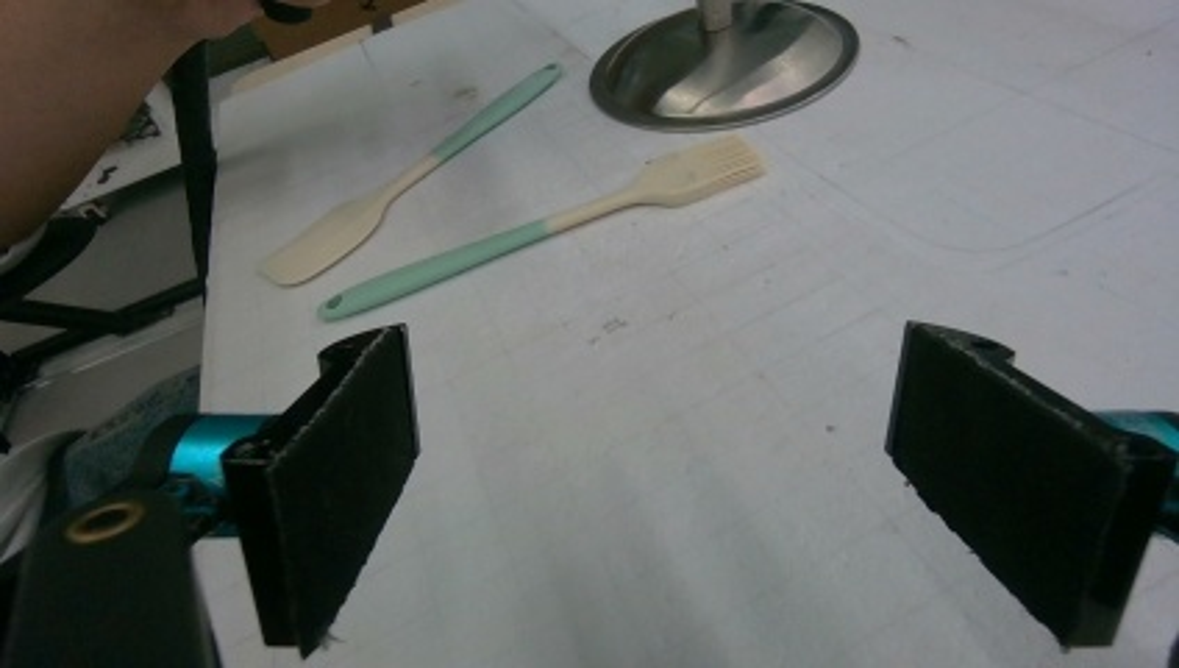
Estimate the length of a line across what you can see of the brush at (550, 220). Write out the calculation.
Real size ≈ 18.7 cm
Edge pixels: (352, 286), (753, 154)
Size in pixels = √((753 − 352)² + (286 − 154)²) = 422 px
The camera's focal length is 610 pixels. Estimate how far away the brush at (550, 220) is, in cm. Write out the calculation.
Distance from the camera = focal length × real size ÷ size in pixels = 610 × 18.7 ÷ 422 = 27.0 cm
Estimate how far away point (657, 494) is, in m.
0.177
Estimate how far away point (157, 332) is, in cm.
136.6
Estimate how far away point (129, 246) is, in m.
1.670
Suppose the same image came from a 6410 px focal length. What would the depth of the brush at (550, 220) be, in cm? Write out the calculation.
Distance from the camera = focal length × real size ÷ size in pixels = 6410 × 18.7 ÷ 422 = 284.0 cm
